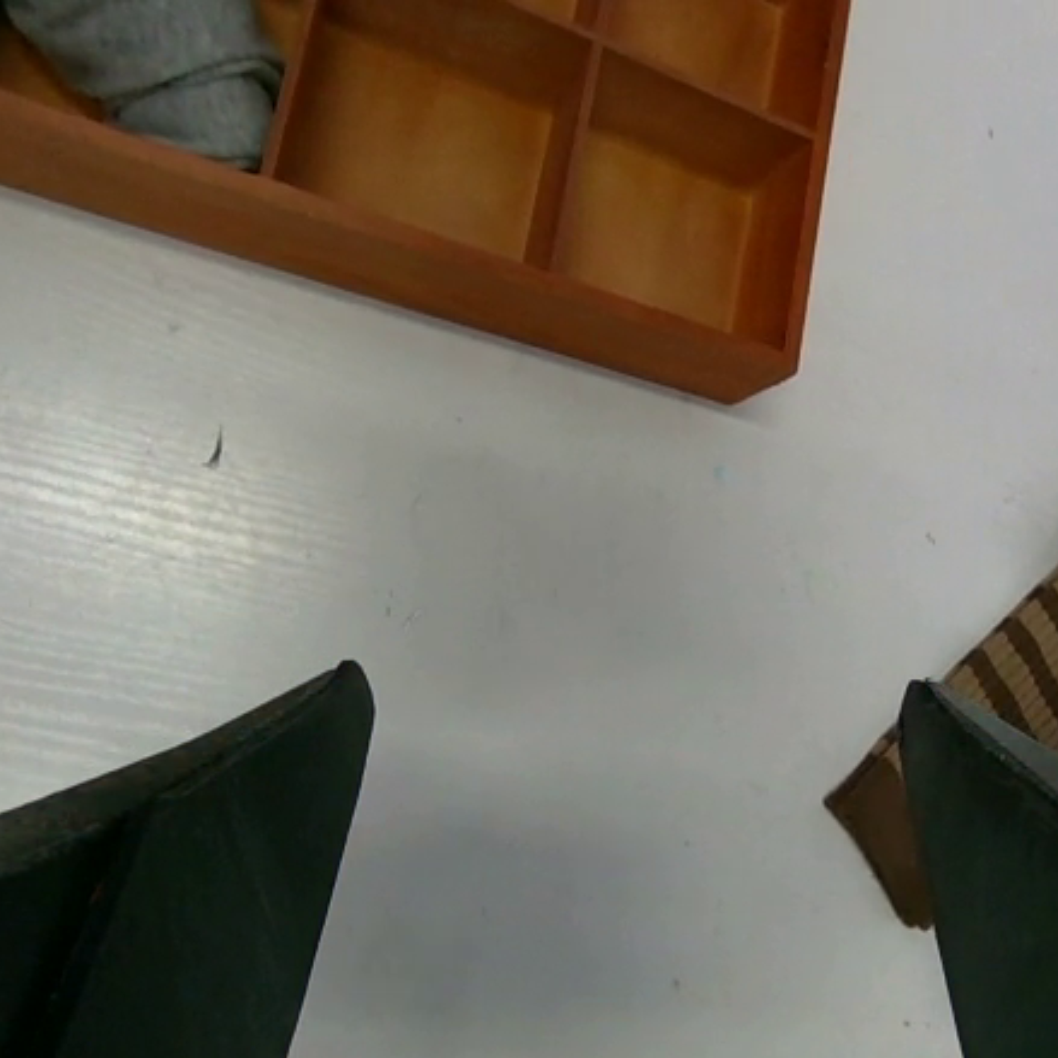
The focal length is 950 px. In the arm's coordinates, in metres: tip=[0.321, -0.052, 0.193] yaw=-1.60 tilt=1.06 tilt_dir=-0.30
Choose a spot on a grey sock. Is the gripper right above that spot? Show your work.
Grey sock: pixel (155, 63)
Where the gripper would land: (418, 692)
Gap right in the picture: about -0.087 m
Gap up in the picture: about 0.168 m
Picture right, in the arm's axes = (cos(yaw), sin(yaw)) = (cos(-1.60), sin(-1.60)) = (-0.029, -1.000)
Picture up, in the arm's axes = (-sin(yaw), cos(yaw)) = (1.000, -0.029)
Move = gap right * picture right + gap up * picture up = -0.087 * (-0.029, -1.000) + 0.168 * (1.000, -0.029) = (0.171, 0.082) m
New position = tip + move = (0.321, -0.052) + (0.171, 0.082) = (0.492, 0.030) m
Length of the move = sqrt(0.171^2 + 0.082^2) = 0.190 m
Lined up (within 0.02 m)? 0.190 >= 0.02, so no
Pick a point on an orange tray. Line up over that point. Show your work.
Orange tray: pixel (459, 280)
Where the gripper would land: (418, 692)
Gap right in the picture: about -0.001 m
Gap up in the picture: about 0.128 m
Picture right, in the arm's axes = (cos(yaw), sin(yaw)) = (cos(-1.60), sin(-1.60)) = (-0.029, -1.000)
Picture up, in the arm's axes = (-sin(yaw), cos(yaw)) = (1.000, -0.029)
Move = gap right * picture right + gap up * picture up = -0.001 * (-0.029, -1.000) + 0.128 * (1.000, -0.029) = (0.128, -0.003) m
New position = tip + move = (0.321, -0.052) + (0.128, -0.003) = (0.449, -0.055) m
Length of the move = sqrt(0.128^2 + (-0.003)^2) = 0.128 m
Lined up already (within 0.02 m)? 0.128 >= 0.02, so no
